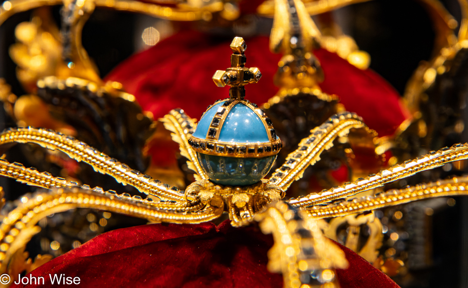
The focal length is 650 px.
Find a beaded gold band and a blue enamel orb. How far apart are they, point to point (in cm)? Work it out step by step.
Beaded gold band: pixel (235, 148), depth ≈ 24.4 cm
Blue enamel orb: pixel (235, 143), depth ≈ 24.5 cm
Difference across the image ≈ 0.2 cm
Depth difference = 24.5 − 24.4 = 0.1 cm
Distance = √(difference across the image² + depth difference²) = √(0.2² + 0.1²) = 0.2 cm
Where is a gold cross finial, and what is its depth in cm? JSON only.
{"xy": [237, 71], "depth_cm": 25.4}
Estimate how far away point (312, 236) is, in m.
0.21
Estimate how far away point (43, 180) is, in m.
0.27
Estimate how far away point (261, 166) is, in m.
0.25
